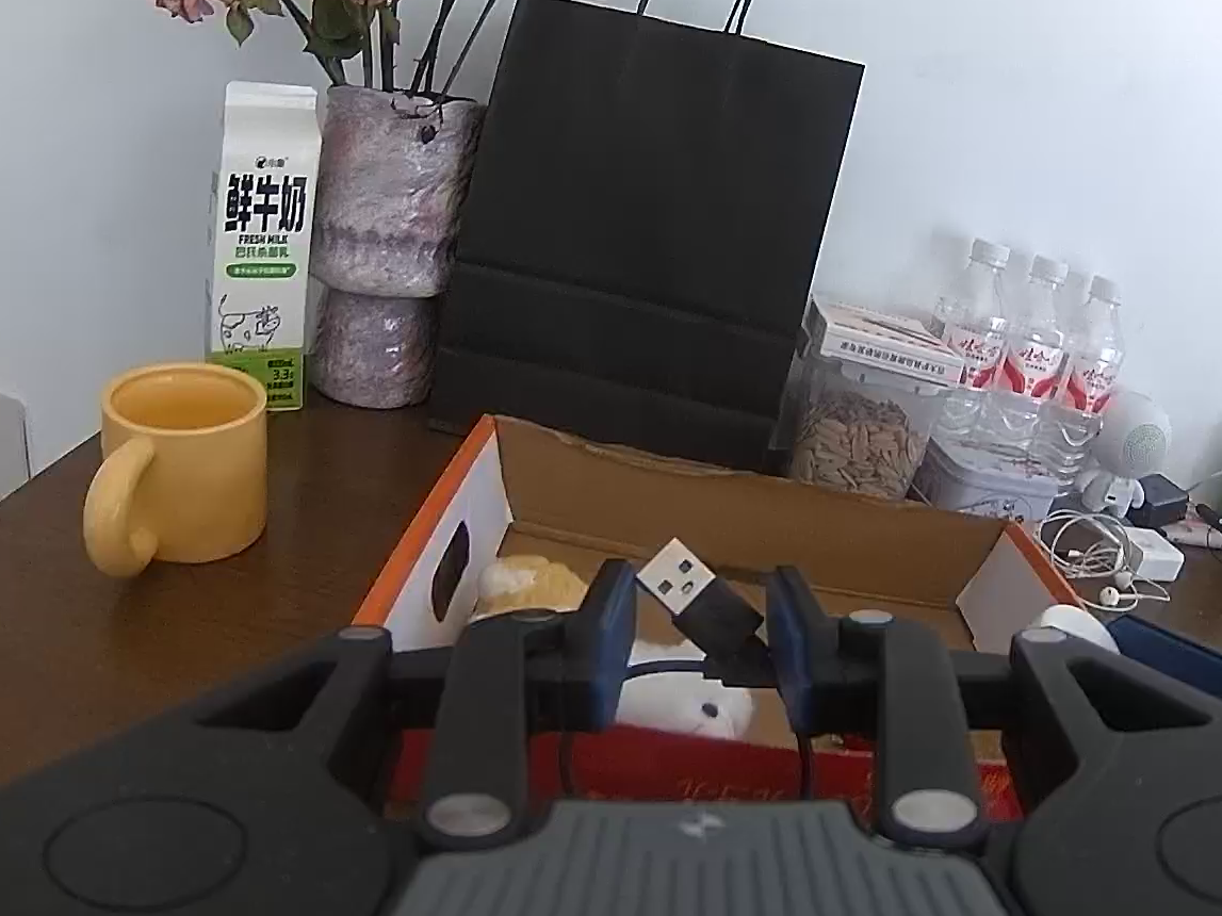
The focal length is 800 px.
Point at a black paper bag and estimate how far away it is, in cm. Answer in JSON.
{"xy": [656, 230], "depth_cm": 54.3}
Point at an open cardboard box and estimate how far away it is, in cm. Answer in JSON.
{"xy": [763, 496], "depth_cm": 45.6}
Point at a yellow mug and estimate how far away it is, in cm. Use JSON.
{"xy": [188, 459], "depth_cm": 32.1}
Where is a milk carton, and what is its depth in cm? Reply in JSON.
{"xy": [267, 251], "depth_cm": 48.1}
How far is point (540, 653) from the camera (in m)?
0.098
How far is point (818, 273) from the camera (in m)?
0.666
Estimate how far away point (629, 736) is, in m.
0.235
